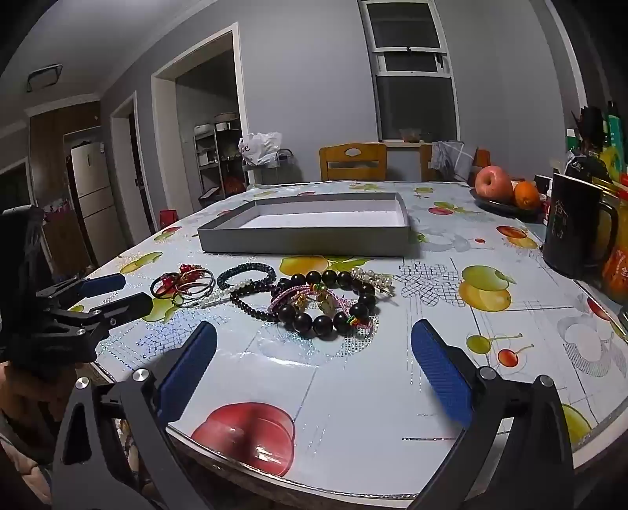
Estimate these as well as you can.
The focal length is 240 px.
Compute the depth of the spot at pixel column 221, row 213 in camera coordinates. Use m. The depth is 0.59 metres.
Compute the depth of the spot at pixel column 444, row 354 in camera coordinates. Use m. The depth is 0.08 metres.
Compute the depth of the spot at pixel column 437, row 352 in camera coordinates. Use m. The depth is 0.08 metres.
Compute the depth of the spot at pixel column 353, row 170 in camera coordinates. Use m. The depth is 1.34 metres.
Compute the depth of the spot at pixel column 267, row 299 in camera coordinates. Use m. The depth is 0.22 metres.
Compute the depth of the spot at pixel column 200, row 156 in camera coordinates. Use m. The depth is 2.46 metres.
